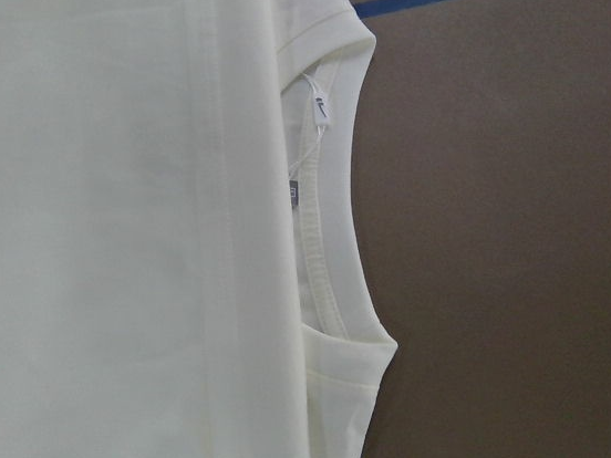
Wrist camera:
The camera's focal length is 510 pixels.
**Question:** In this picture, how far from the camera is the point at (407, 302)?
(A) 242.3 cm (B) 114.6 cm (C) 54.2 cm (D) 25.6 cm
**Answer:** D

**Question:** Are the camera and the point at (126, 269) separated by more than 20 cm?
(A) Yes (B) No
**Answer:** A

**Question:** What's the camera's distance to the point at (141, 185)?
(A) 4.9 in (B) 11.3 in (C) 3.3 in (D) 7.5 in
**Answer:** B

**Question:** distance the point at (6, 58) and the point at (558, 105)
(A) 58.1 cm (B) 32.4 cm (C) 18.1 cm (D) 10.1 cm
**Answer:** B

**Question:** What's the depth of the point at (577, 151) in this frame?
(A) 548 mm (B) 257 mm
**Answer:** B

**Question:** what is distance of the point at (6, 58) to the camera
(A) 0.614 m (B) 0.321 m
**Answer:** B

